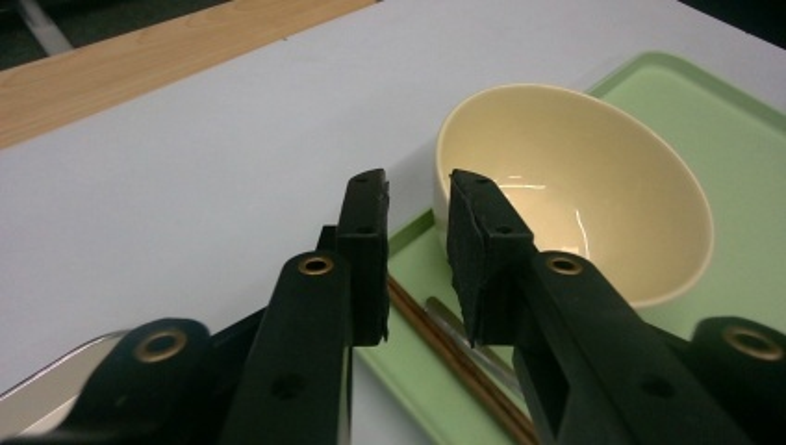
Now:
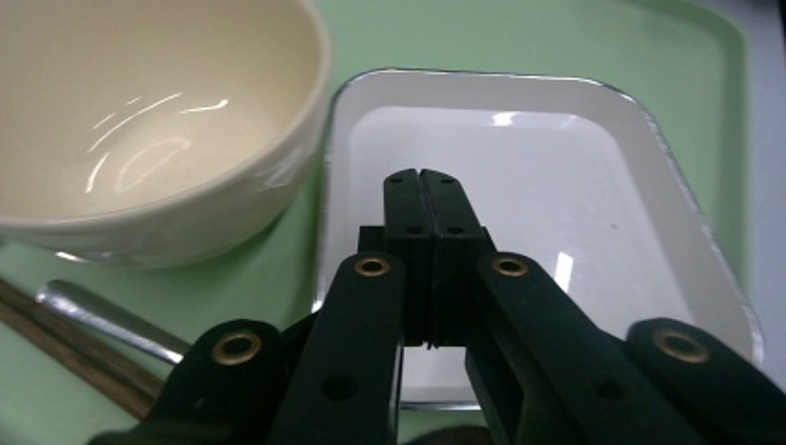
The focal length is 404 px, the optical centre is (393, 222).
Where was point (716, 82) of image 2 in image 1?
out of view
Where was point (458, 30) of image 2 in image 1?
[705, 162]
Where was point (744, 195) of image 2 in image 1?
out of view
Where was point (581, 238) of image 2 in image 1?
out of view
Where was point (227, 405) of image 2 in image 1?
on the gripper
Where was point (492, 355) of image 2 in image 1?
on the gripper
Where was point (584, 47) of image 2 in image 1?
out of view
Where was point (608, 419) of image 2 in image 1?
on the gripper
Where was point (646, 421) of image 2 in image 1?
on the gripper
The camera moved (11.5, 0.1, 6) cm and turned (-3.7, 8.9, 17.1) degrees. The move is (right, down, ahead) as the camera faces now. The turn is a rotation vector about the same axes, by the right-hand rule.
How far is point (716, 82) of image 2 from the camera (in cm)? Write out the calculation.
Same point in image 1: out of view, so can't triangulate
Estimated depth ~ 25.4 cm
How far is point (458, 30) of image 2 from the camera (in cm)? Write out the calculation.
Same point in image 1: (705, 162)
Lens distortion: small
Corrected for the turn = (705, 162) rotated by (3.7, -8.9, -17.1) degrees = (589, 68)
Disparity in x = 589 - 458 = 131 px
Pixels from centre = 589 - 393 = 196 px
Depth = (focal length * move right - pixels from centre * move ahead) / disparity = (404 * 11.5 - 196 * 6) / 131 = (4646 - 1176) / 131 = 3470 / 131 = 26.5 cm
